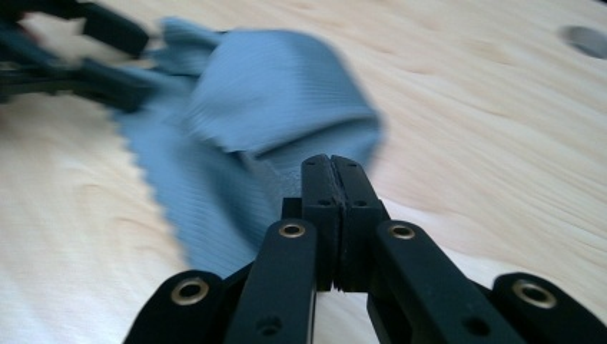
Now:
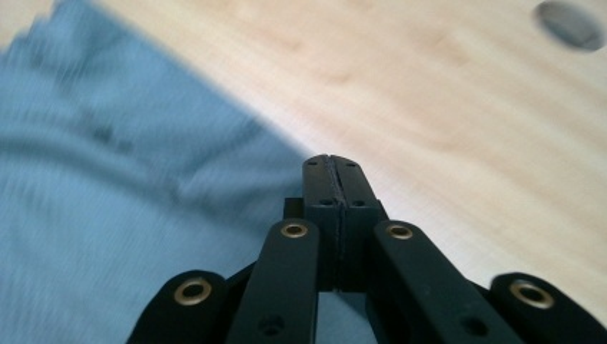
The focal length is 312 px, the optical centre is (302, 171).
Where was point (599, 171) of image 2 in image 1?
out of view
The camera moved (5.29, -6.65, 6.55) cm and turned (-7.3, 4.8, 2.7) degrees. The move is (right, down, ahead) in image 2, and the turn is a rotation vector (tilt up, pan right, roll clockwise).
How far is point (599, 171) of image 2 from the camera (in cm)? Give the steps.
Same point in image 1: out of view, so can't triangulate
Estimated depth ≈ 17.1 cm
